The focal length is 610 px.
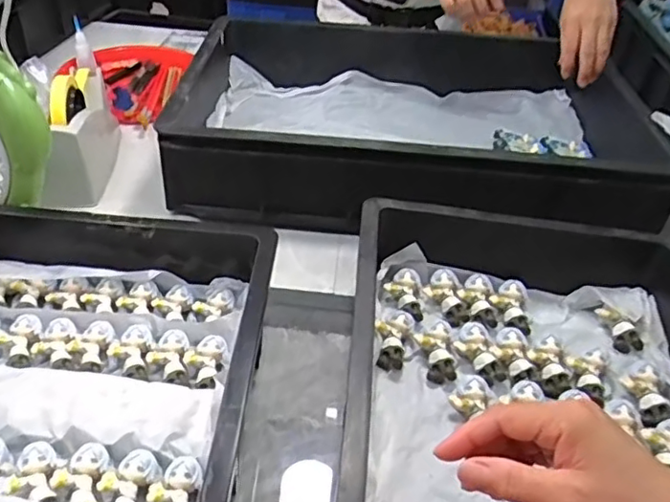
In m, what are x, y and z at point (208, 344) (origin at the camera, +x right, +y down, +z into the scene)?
(-0.113, 0.084, 0.531)

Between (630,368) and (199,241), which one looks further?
(199,241)

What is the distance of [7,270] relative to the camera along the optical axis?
0.556 metres

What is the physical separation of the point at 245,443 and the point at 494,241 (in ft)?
1.030

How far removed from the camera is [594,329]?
601mm

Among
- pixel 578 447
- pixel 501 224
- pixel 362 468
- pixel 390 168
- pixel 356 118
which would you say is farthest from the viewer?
pixel 356 118

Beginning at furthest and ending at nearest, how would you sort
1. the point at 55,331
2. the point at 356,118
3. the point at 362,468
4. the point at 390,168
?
the point at 356,118, the point at 390,168, the point at 55,331, the point at 362,468

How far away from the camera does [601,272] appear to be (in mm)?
611

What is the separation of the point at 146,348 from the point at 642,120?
0.576 m

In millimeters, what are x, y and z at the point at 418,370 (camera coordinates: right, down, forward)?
(76, 109, 554)

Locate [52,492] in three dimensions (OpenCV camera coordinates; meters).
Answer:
(-0.196, 0.168, 0.402)

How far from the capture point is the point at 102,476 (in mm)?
420

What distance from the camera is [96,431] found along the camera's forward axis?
17.47 inches

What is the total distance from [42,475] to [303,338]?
0.262 meters

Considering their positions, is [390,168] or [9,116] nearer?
[9,116]

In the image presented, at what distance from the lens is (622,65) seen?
94.9 centimetres

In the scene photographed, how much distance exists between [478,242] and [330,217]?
18.8 centimetres

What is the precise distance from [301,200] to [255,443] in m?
0.313

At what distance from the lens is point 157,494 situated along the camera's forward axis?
0.413 m

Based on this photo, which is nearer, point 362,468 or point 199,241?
point 362,468

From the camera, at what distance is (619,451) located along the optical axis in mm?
323

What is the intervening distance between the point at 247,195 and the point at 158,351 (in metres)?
0.247

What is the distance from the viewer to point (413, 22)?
108.1cm
